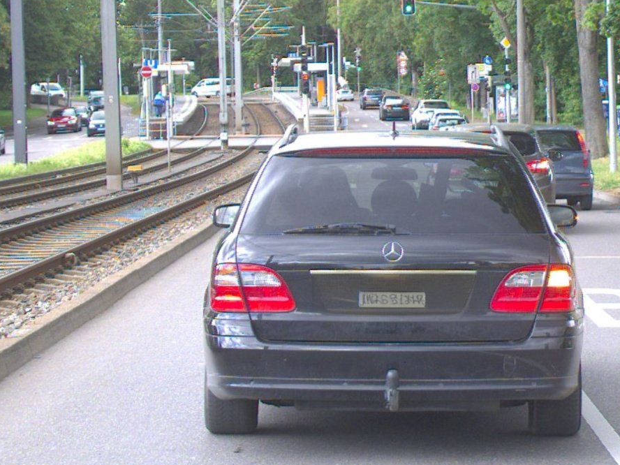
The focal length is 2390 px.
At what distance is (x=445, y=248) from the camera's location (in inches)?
404

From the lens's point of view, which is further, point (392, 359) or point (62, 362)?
point (62, 362)

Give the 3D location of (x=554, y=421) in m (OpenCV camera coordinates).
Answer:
(1.13, 0.87, 11.09)

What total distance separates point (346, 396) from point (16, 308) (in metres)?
8.84

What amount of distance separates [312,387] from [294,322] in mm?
287

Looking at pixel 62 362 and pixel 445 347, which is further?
pixel 62 362

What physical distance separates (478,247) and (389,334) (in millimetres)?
532

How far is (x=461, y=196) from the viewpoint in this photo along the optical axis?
34.1ft

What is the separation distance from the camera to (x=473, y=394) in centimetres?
1013

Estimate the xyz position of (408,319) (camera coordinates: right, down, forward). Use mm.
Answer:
(424, 372, 10321)

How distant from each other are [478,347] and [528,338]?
0.22m

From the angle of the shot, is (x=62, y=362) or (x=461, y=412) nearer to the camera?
(x=461, y=412)

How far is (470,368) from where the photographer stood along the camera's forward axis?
10204 millimetres

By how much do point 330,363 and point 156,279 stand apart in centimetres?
1190

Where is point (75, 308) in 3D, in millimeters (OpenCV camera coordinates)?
(-1743, 558, 17928)

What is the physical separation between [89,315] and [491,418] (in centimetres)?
724

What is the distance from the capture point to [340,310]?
1025 cm

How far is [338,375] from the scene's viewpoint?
10.2 metres

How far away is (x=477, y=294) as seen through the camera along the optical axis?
10.4m

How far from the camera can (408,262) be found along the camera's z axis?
10.2 metres

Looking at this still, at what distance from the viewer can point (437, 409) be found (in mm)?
10103
